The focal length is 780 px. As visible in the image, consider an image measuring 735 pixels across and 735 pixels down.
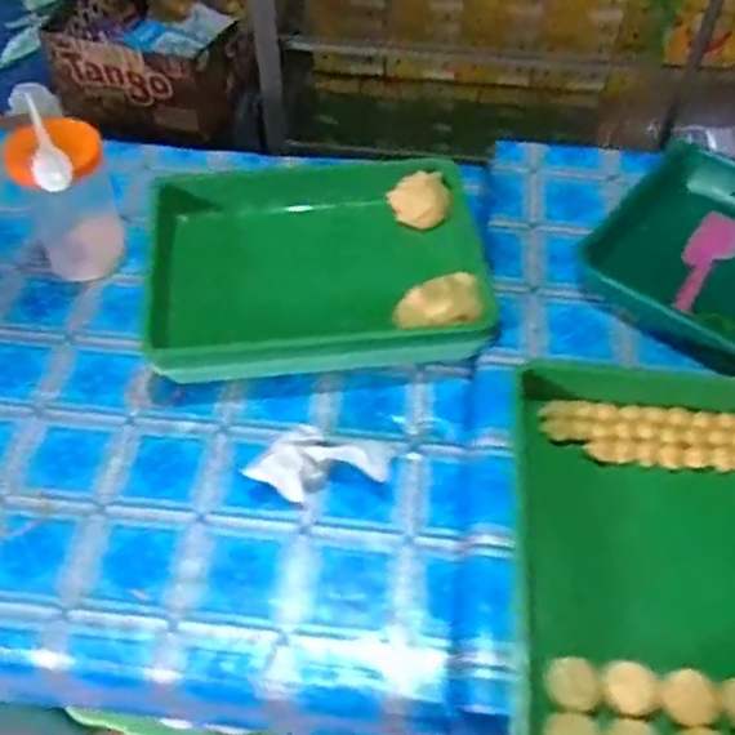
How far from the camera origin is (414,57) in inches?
62.80

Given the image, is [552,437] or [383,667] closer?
[383,667]

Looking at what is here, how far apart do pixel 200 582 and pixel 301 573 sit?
0.286 ft

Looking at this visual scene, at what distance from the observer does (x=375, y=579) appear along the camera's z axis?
66.8cm

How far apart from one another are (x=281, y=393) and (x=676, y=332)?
0.40m

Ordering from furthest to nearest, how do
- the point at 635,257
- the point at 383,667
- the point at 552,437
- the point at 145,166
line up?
the point at 145,166, the point at 635,257, the point at 552,437, the point at 383,667

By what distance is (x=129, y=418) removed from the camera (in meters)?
0.75

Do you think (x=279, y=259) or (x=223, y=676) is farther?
(x=279, y=259)

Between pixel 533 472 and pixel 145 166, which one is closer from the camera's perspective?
pixel 533 472

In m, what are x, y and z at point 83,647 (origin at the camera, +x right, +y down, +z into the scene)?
(-0.235, 0.232, 0.642)

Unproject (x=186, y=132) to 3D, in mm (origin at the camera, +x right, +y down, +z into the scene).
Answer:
(-333, -433, 1429)

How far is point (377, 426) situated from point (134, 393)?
9.72 inches

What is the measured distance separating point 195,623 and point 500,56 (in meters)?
1.28

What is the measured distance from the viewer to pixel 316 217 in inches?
35.98

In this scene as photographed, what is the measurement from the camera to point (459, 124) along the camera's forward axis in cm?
167.0

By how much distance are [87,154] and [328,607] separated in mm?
521

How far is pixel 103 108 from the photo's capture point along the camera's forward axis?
4.719ft

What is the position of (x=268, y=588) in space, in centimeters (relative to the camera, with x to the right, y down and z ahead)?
(-8.5, 19.0, 66.7)

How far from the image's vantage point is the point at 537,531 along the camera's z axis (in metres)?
0.67

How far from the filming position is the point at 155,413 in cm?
77.6

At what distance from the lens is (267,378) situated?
79.7 cm

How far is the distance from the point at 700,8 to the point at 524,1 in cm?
32.5

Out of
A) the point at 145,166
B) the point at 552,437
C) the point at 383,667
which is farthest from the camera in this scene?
the point at 145,166
